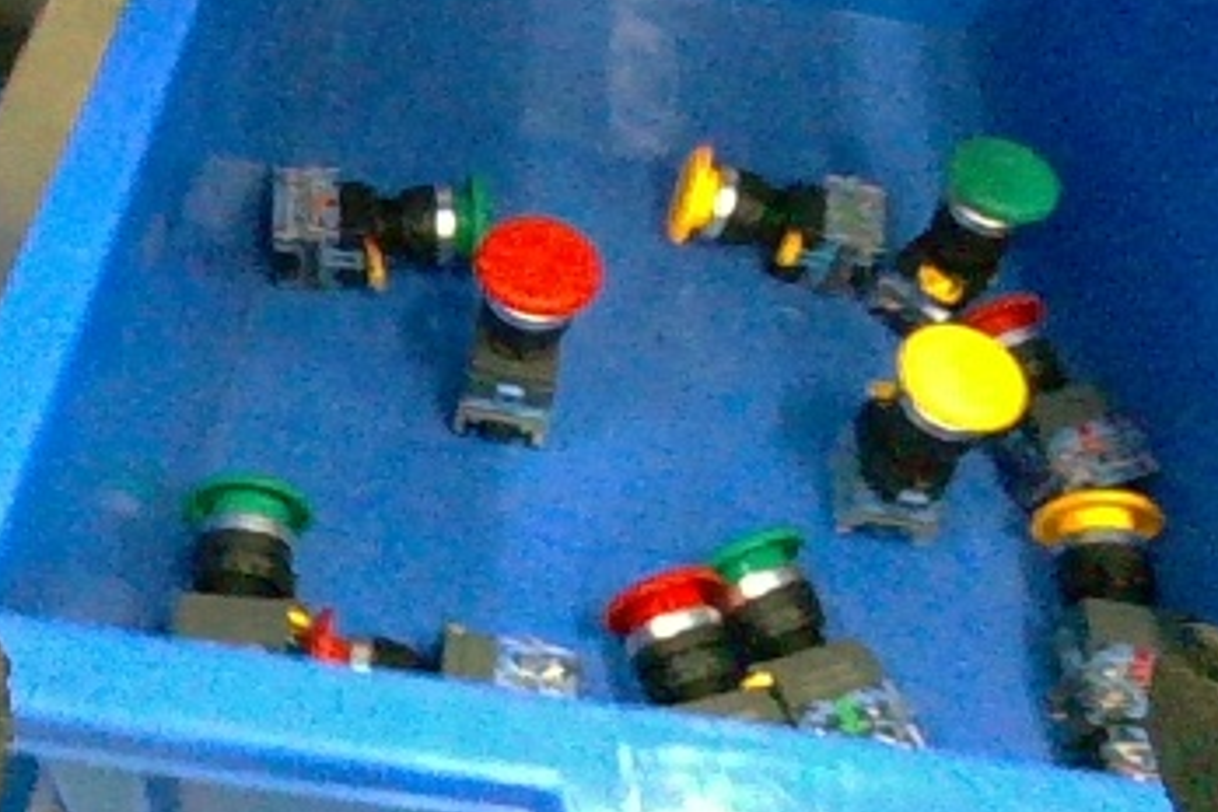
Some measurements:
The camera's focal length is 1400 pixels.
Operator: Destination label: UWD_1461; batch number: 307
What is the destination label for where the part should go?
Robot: UWD_1461
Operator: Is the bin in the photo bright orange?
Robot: No, it's blue.
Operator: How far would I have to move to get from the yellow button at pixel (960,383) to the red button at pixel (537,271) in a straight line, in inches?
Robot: approx 5.1 in
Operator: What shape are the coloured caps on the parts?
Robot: Round, like discs.
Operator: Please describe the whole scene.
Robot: Several push buttons with red, green and yellow caps lie scattered inside a blue plastic bin. They have black and grey bodies and point in different directions. Some are close together or partly hidden by the bin's near edge.
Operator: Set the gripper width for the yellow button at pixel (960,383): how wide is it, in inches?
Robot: Around 1.6 in, I'd say.
